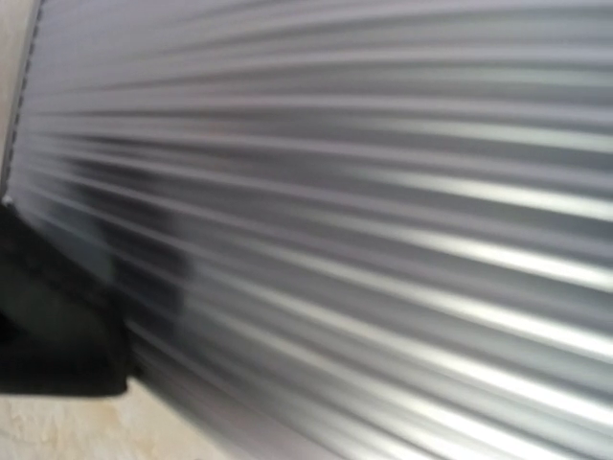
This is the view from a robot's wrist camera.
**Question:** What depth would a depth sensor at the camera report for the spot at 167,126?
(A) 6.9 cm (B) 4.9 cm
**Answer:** (A)

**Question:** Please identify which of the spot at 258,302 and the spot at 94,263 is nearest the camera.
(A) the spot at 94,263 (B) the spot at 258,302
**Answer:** (B)

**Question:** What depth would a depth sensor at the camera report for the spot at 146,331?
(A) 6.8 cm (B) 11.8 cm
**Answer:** (A)

